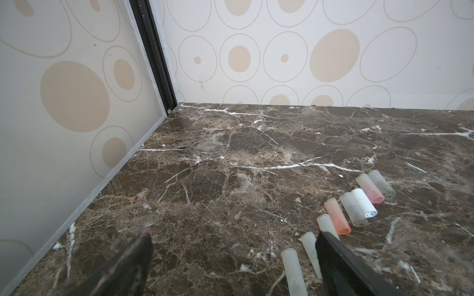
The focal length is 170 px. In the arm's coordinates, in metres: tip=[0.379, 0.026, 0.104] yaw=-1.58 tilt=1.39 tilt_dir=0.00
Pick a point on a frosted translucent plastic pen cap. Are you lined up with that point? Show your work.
Frosted translucent plastic pen cap: pixel (358, 218)
Where the gripper would land if it went straight down: (240, 295)
Offset right in the picture: about 0.136 m
Offset up in the picture: about 0.061 m
Picture right, in the arm's axes = (cos(yaw), sin(yaw)) = (cos(-1.58), sin(-1.58)) = (-0.009, -1.000)
Picture up, in the arm's axes = (-sin(yaw), cos(yaw)) = (1.000, -0.009)
Move = offset right * picture right + offset up * picture up = 0.136 * (-0.009, -1.000) + 0.061 * (1.000, -0.009) = (0.060, -0.137) m
Target = tip + move = (0.379, 0.026) + (0.060, -0.137) = (0.439, -0.111) m
Distance to move = sqrt(0.060^2 + (-0.137)^2) = 0.150 m
Lined up (within 0.02 m)? 0.150 >= 0.02, so no
